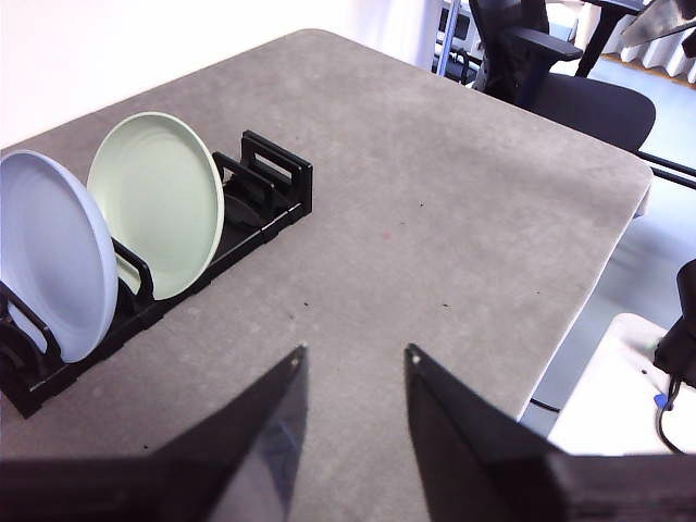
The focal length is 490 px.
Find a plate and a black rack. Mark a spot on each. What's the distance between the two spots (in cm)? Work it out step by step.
Plate: pixel (156, 187), depth ≈ 54.6 cm
Black rack: pixel (266, 198), depth ≈ 61.4 cm
Offset in the image plane ≈ 11.0 cm
Depth offset = 61.4 - 54.6 = 6.8 cm
Straight-line distance = sqrt(offset in the image plane^2 + depth offset^2) = sqrt(11.0^2 + 6.8^2) = 12.9 cm
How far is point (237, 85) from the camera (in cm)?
91.3
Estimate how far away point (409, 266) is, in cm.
62.4
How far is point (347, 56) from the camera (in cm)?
103.4
